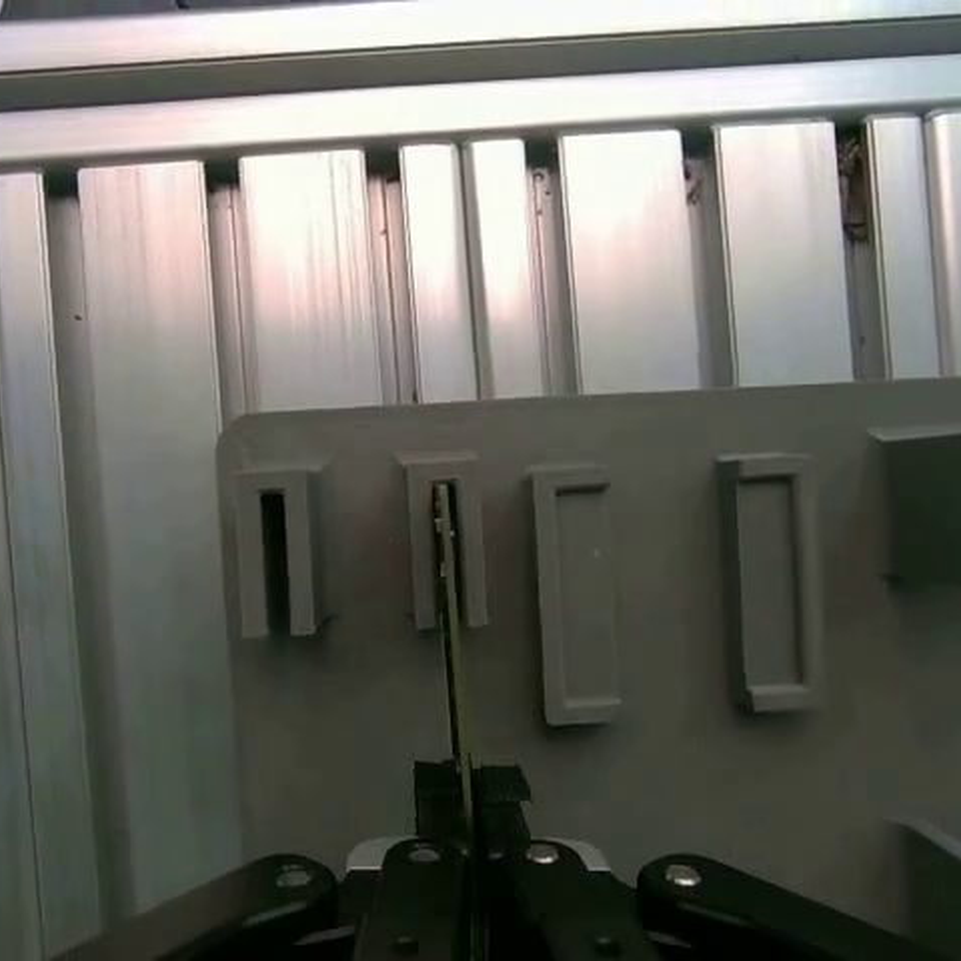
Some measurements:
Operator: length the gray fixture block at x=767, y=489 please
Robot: Roughly 5.8 centimeters.
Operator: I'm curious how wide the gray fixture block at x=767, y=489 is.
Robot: Best guess: 2.0 centimeters.
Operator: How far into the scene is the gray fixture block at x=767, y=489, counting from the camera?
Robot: Roughly 18.1 centimeters.
